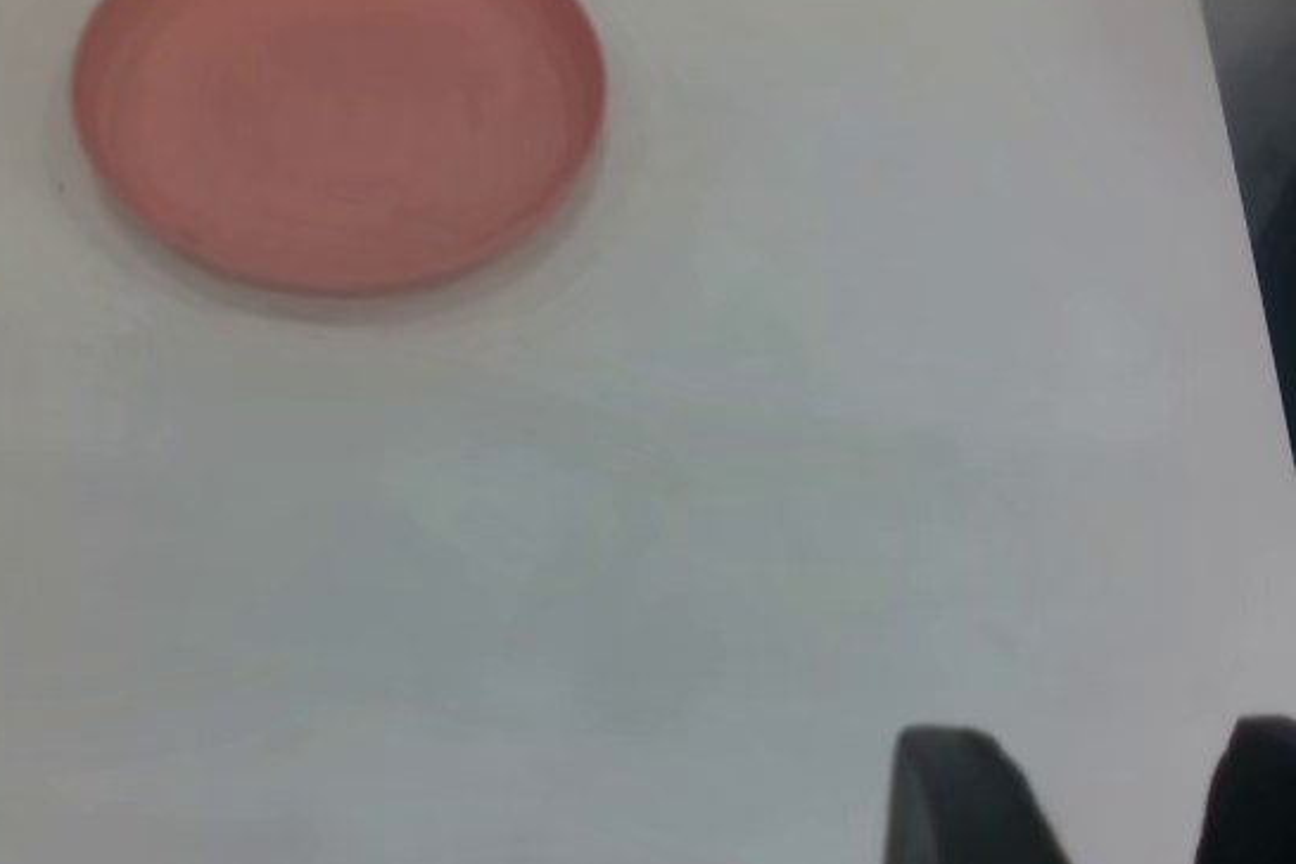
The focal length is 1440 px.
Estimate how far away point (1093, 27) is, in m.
0.621
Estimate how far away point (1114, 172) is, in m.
0.580
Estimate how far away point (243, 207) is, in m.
0.541
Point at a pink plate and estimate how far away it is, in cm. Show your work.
Location: (338, 93)
Edges: (74, 96), (604, 96)
Size in pixels = 604 - 74 = 530 px
True size ≈ 20.3 cm
Depth = focal length * true size / size in pixels = 1440 * 20.3 / 530 = 55.2 cm
